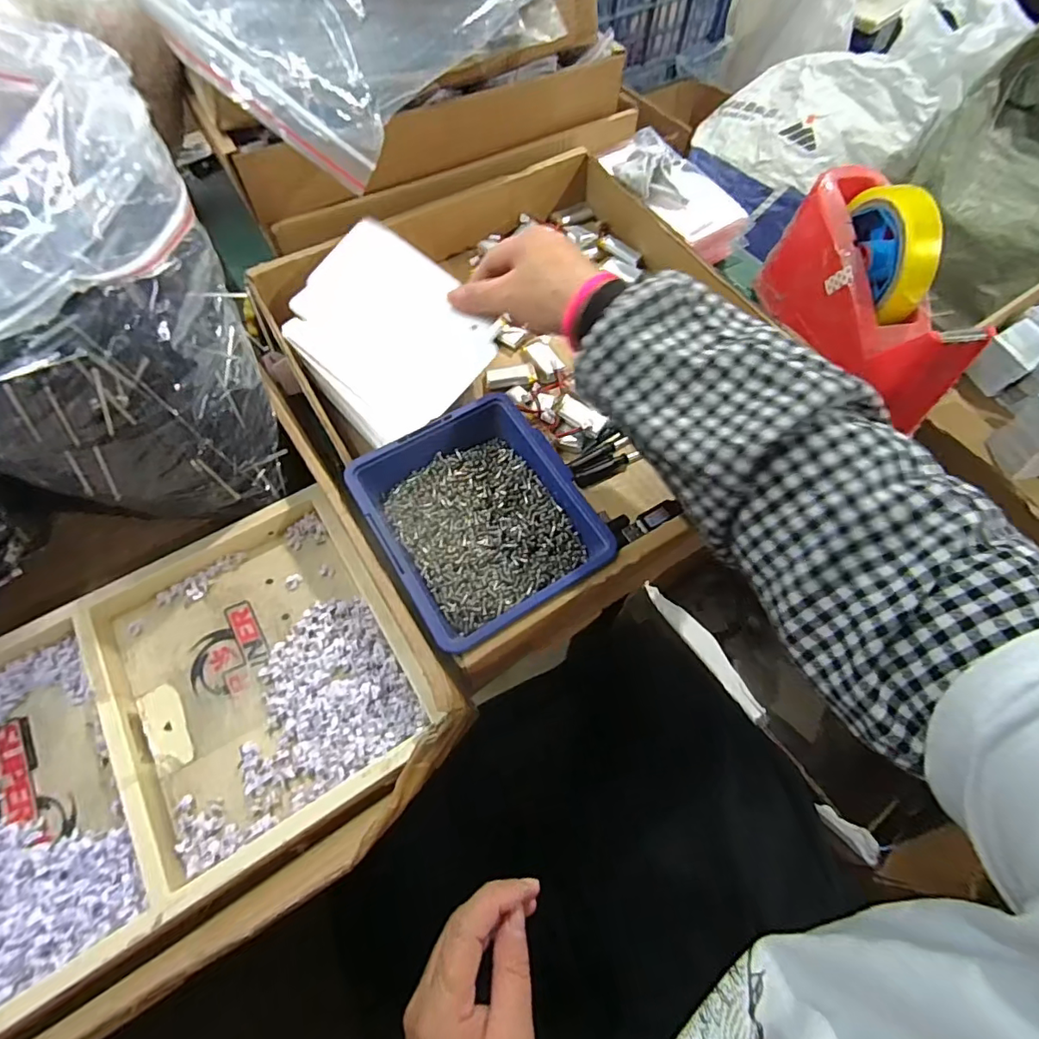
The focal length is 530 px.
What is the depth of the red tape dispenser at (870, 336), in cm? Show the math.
Opposite edges: (799, 205), (974, 361)
Physical size ≈ 17.8 cm
Size in the image = √((974 − 799)² + (361 − 205)²) = 234 px
Distance from the camera = focal length × physical size ÷ size in the image = 530 × 17.8 ÷ 234 = 40.3 cm
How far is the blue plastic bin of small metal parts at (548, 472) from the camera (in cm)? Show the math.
Opposite edges: (428, 424), (536, 608)
Physical size ≈ 14.1 cm
Size in the image = √((536 − 428)² + (608 − 424)²) = 213 px
Distance from the camera = focal length × physical size ÷ size in the image = 530 × 14.1 ÷ 213 = 35.1 cm
